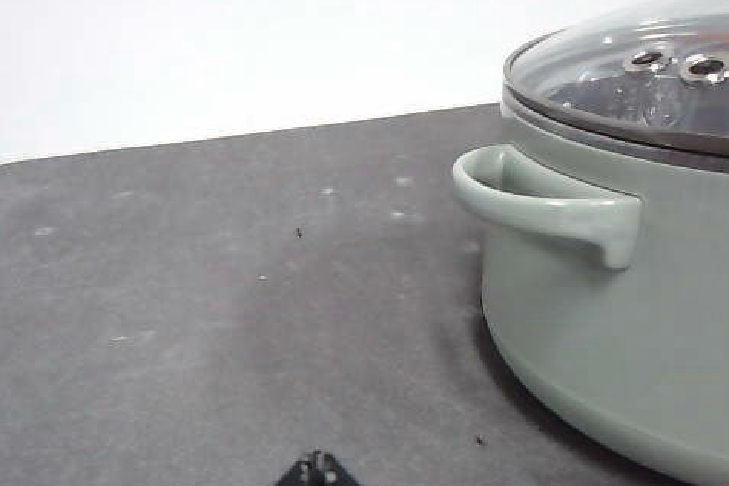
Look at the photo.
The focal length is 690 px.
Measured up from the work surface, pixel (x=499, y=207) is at 4.6 in.
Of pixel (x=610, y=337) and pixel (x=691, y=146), pixel (x=610, y=337) is lower.
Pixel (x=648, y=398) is 1.9 in above the work surface.
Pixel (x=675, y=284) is 3.8 in above the work surface.
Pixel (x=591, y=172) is 4.9 in above the work surface.
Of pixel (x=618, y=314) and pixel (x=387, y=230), pixel (x=618, y=314) is higher.
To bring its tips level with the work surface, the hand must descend 4.7 in.
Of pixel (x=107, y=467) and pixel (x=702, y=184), pixel (x=702, y=184) is higher.
